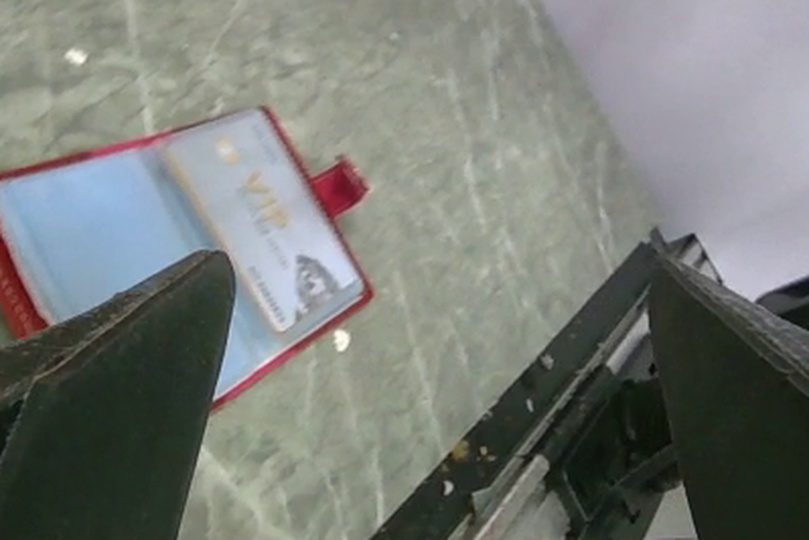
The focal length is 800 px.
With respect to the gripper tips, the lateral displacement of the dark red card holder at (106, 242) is 11.9 cm left.
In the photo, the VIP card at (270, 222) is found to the left of the gripper.
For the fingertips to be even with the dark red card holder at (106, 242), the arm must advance 7.6 cm.
